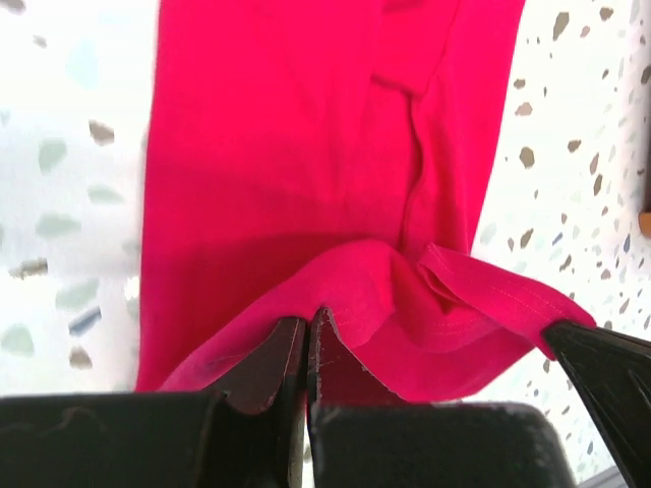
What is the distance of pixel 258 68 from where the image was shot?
0.203m

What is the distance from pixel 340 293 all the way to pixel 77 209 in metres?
0.129

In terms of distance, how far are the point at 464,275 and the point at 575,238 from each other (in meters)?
0.250

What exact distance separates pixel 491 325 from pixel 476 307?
0.020m

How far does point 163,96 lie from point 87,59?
0.107 feet

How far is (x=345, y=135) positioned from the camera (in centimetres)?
23.3

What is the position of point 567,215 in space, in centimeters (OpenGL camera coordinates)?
(21.8, 3.0, -36.5)

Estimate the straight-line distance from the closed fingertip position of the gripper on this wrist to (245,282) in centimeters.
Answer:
8.9

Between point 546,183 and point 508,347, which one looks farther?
point 546,183

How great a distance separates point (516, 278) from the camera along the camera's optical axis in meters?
0.202

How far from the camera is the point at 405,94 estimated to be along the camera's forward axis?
0.814 feet

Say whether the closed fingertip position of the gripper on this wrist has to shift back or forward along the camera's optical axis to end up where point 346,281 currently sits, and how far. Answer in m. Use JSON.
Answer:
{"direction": "forward", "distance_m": 0.024}

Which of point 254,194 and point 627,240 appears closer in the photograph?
point 254,194

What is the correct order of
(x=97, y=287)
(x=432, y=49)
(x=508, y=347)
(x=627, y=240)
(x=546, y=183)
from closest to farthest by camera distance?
1. (x=97, y=287)
2. (x=508, y=347)
3. (x=432, y=49)
4. (x=546, y=183)
5. (x=627, y=240)

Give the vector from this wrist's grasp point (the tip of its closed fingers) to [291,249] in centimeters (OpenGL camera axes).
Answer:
(-1.6, 2.3, -8.8)

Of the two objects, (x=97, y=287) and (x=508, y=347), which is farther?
(x=508, y=347)

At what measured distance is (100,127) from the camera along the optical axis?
0.592 feet

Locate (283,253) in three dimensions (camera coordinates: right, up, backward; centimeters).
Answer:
(-2.9, -0.4, -23.5)

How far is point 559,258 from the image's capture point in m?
0.377

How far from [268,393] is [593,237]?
0.428 metres

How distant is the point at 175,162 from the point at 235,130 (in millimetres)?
34

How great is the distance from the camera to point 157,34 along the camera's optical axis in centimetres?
18.2

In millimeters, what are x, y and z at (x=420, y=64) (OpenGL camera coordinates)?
(55, 114, -245)

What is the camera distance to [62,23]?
0.166 metres

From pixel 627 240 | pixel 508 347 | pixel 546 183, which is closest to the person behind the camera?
pixel 508 347

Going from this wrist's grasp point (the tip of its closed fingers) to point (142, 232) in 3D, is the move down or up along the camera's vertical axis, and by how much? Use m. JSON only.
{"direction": "up", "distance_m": 0.032}

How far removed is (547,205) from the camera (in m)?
0.349
